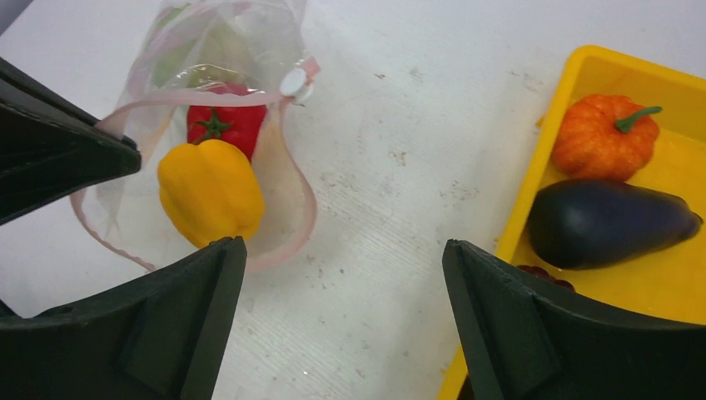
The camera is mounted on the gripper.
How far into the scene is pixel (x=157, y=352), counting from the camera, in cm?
Pixel (x=157, y=352) sits about 8.2 centimeters away.
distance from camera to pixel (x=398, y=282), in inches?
That's 13.4 inches.
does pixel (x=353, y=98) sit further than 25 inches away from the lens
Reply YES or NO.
NO
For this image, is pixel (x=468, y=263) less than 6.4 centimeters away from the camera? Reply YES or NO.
NO
